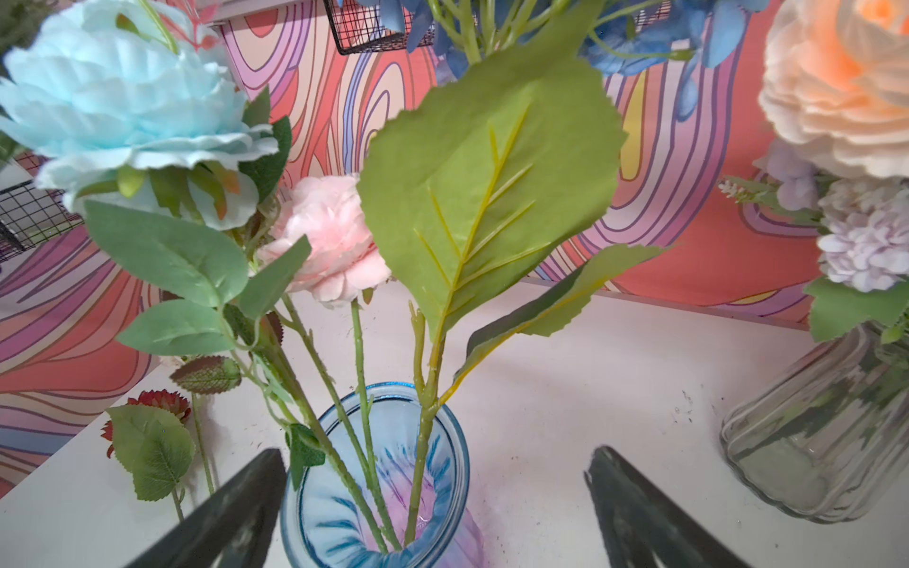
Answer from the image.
what's the x/y/z offset of the vase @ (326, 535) from the fingertips in cm? camera axes: x right, y down, z forward
(-5.8, 7.7, 7.8)
Report the 3D vector pointing from the gripper's fingertips to the pink bloom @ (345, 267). Axes: x right, y down, z forward. Units: cm.
(-4.4, -5.8, 6.4)
